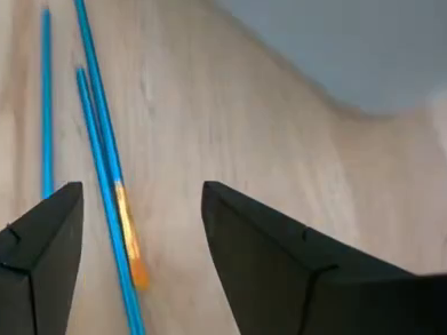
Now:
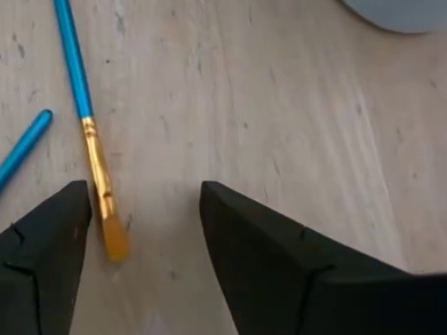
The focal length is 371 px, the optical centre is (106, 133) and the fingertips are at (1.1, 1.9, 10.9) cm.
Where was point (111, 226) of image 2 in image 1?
[136, 263]
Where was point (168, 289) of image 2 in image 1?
[188, 314]
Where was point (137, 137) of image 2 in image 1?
[160, 198]
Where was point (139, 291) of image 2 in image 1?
[164, 313]
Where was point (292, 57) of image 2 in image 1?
[282, 135]
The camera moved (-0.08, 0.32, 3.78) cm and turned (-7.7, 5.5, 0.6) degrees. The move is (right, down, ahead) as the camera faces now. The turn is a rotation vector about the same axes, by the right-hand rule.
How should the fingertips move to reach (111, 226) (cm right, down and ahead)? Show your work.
In image 1: (136, 263)
Lens distortion: small
With the camera's turn undone = (136, 263) rotated by (7.7, -5.5, -0.6) degrees = (101, 209)
Disparity in y = 209 − 226 = -17 px
Pixels from centre = 209 − 133 = 76 px
Depth = (focal length × move down − pixels from centre × move ahead) ÷ disparity = (371 × 0.32 − 76 × 3.78) ÷ (-17) = (118.72 − 287.28) ÷ (-17) = -168.56 ÷ (-17) = 9.9 cm
Right of the camera = (x − centre x) × depth ÷ focal length = (111 − 106) × 9.9 ÷ 371 = 0.1 cm
Down from the camera = (y − centre y) × depth ÷ focal length = (226 − 133) × 9.9 ÷ 371 = 2.5 cm
From the fingertips = (right, down, depth) − fingertips = (0.1, 2.5, 9.9) − (1.1, 1.9, 10.9) = (-1.0, 0.6, -1.0) cm
Between the fingers? yes
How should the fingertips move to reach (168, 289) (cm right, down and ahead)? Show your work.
In image 1: (188, 314)
Lens distortion: small
With the camera's turn undone = (188, 314) rotated by (7.7, -5.5, -0.6) degrees = (149, 253)
Disparity in y = 253 − 289 = -36 px
Pixels from centre = 253 − 133 = 120 px
Depth = (focal length × move down − pixels from centre × move ahead) ÷ disparity = (371 × 0.32 − 120 × 3.78) ÷ (-36) = (118.72 − 453.6) ÷ (-36) = -334.88 ÷ (-36) = 9.3 cm
Right of the camera = (x − centre x) × depth ÷ focal length = (168 − 106) × 9.3 ÷ 371 = 1.6 cm
Down from the camera = (y − centre y) × depth ÷ focal length = (289 − 133) × 9.3 ÷ 371 = 3.9 cm
From the fingertips = (right, down, depth) − fingertips = (1.6, 3.9, 9.3) − (1.1, 1.9, 10.9) = (0.5, 2.0, -1.6) cm
Between the fingers? maybe
